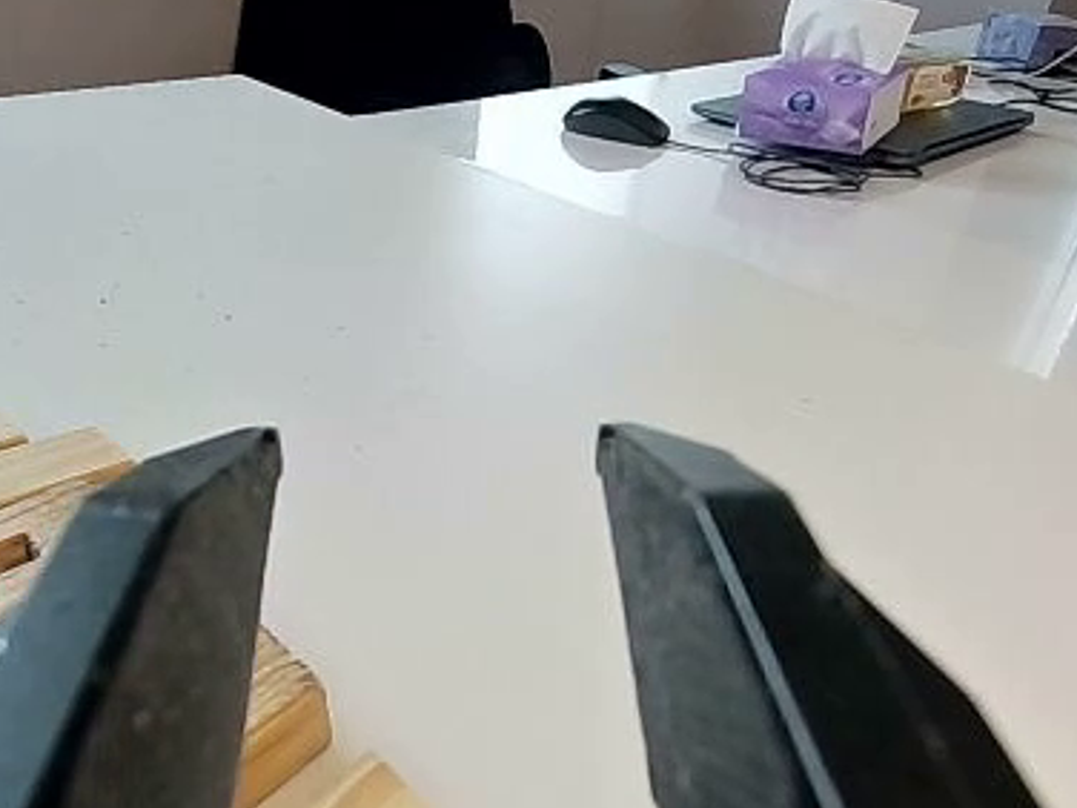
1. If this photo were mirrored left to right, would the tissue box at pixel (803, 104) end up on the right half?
no
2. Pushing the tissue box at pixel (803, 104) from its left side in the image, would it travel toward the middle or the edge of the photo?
the edge
